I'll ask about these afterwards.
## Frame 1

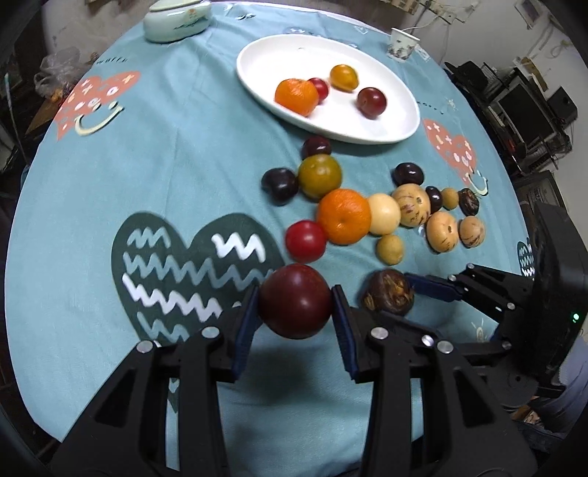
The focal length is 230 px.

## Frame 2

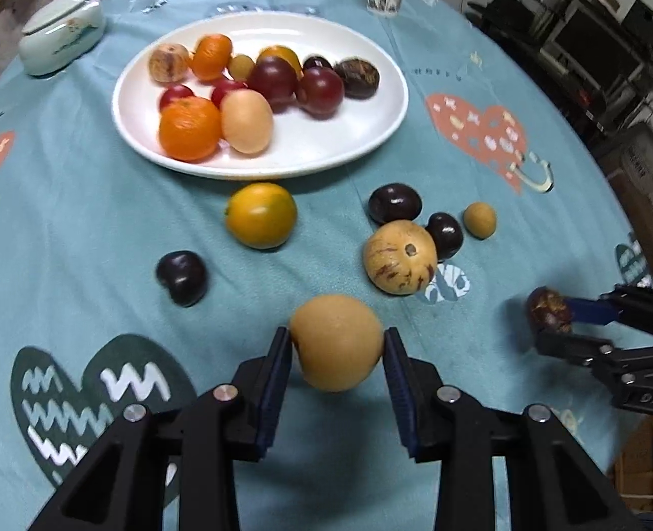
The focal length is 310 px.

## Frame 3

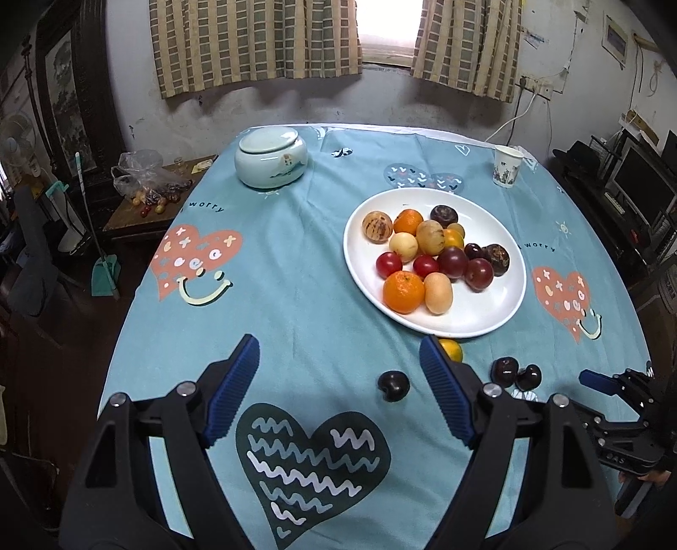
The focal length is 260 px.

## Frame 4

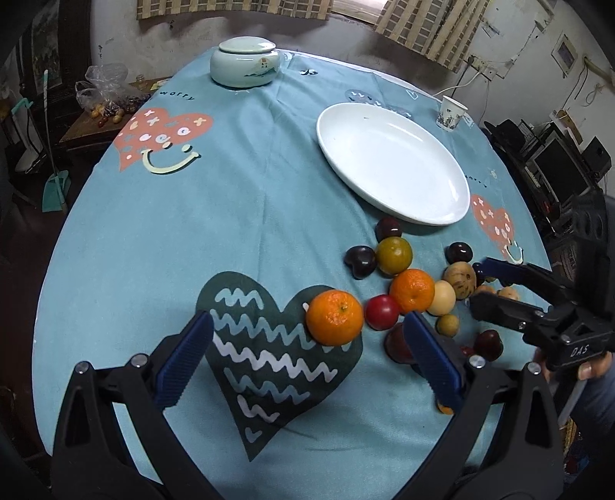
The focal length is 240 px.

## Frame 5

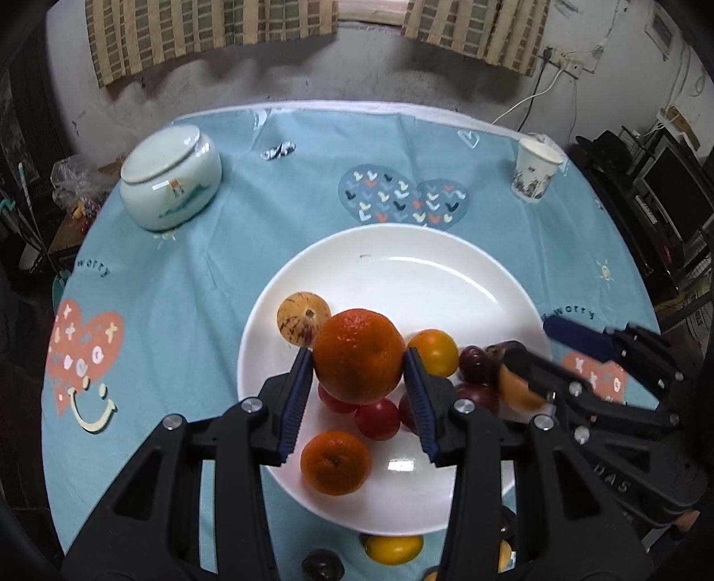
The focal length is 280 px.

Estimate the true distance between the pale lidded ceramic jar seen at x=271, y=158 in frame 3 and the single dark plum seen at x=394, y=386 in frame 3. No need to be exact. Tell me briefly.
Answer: Best guess: 15 inches.
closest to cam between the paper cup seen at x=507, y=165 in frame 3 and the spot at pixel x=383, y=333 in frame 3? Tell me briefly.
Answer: Should be the spot at pixel x=383, y=333 in frame 3.
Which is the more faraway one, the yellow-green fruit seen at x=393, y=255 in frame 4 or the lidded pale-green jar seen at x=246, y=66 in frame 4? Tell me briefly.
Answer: The lidded pale-green jar, I'd say.
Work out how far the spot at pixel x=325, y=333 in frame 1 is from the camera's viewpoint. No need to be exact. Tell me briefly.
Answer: Around 6 inches.
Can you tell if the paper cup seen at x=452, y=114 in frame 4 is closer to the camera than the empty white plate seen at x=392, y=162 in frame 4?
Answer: No.
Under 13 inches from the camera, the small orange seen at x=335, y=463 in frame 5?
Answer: Yes.
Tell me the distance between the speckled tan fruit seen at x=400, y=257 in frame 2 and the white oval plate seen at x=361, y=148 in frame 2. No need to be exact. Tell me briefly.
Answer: Approximately 3 inches.
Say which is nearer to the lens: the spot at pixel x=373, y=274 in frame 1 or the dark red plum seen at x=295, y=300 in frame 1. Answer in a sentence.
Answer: The dark red plum seen at x=295, y=300 in frame 1 is closer to the camera.
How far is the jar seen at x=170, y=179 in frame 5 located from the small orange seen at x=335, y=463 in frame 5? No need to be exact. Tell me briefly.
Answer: About 11 inches apart.
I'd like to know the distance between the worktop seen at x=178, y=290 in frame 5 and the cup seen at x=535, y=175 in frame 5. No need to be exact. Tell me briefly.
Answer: Around 18 inches.
